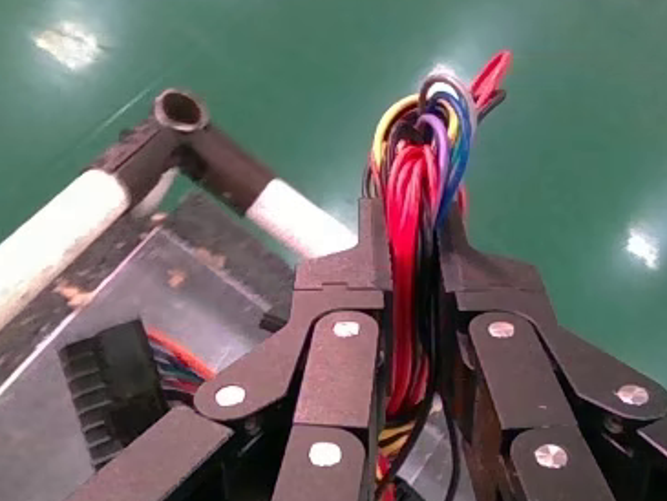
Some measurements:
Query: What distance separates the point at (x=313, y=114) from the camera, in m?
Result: 1.809 metres
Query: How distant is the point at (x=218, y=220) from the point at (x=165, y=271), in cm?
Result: 5.0 centimetres
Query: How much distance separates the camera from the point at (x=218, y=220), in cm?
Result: 50.0 centimetres
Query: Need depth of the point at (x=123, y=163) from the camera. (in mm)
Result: 412 millimetres
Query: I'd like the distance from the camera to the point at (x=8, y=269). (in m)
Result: 0.356 metres
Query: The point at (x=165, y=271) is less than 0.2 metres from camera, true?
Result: No
